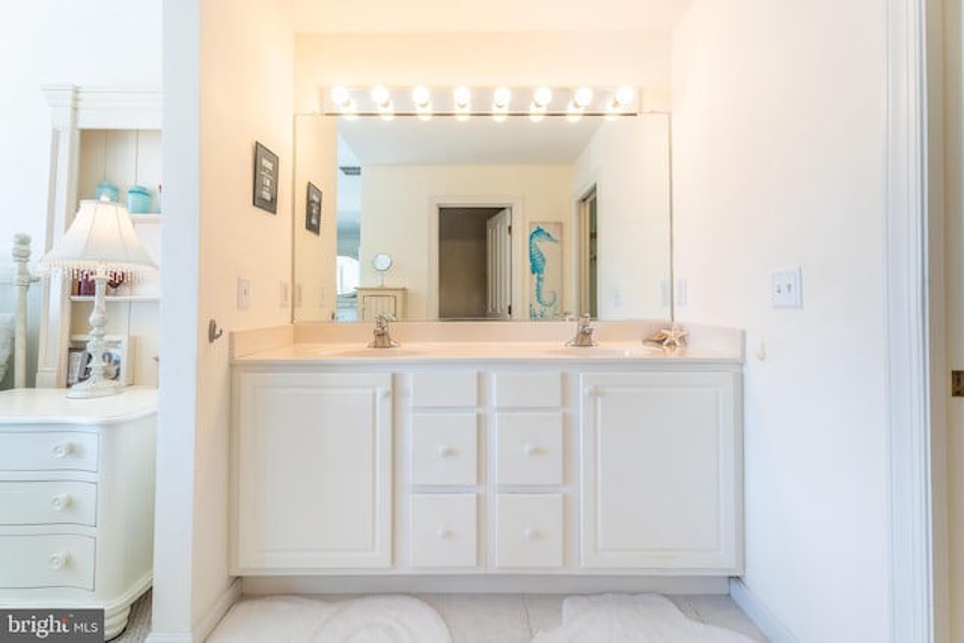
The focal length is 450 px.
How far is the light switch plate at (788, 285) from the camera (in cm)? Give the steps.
Edges: (786, 269), (786, 309)
True size ≈ 11.5 cm
Apparent size = 309 − 269 = 40 px
Depth = focal length × true size / apparent size = 450 × 11.5 / 40 = 129.4 cm
